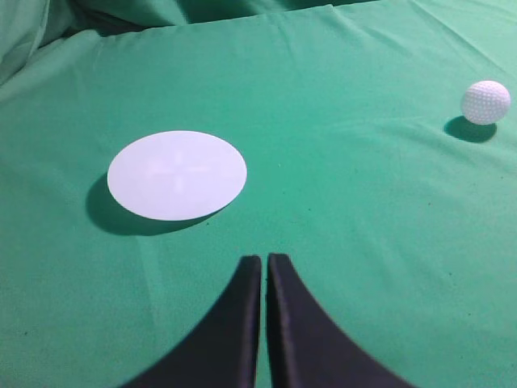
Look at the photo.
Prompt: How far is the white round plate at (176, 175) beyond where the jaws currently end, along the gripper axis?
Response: ~8.8 in

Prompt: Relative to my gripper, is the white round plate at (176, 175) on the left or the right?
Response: Left

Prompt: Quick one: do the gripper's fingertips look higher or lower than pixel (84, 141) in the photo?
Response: Lower

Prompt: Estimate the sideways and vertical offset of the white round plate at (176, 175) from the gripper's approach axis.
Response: 3.0 in to the left; 1.9 in down

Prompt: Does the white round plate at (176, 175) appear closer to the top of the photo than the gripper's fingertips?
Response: Yes

